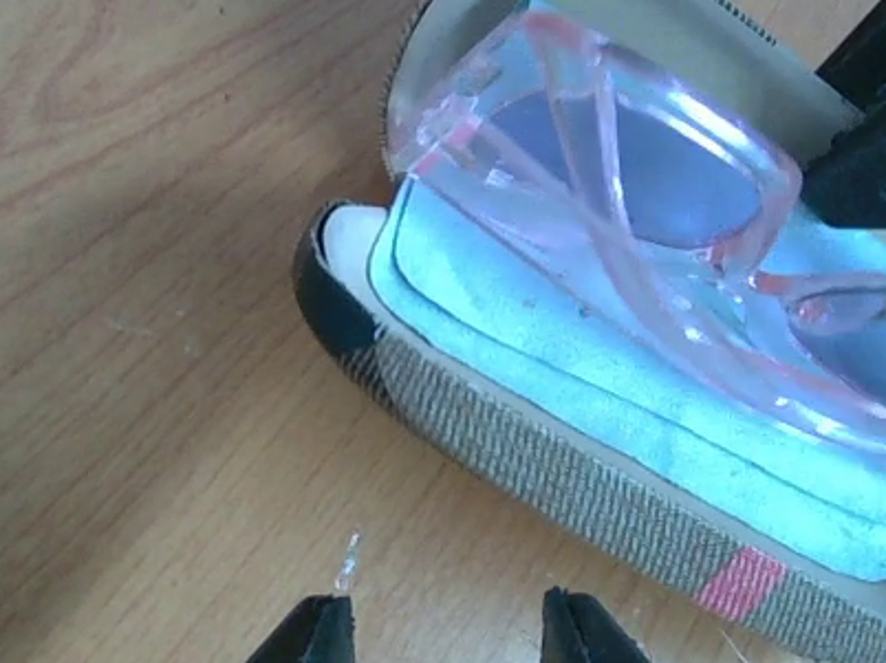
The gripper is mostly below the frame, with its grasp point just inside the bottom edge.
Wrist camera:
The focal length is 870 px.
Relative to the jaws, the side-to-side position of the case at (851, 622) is 2 in to the right.
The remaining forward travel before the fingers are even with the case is 1 in.
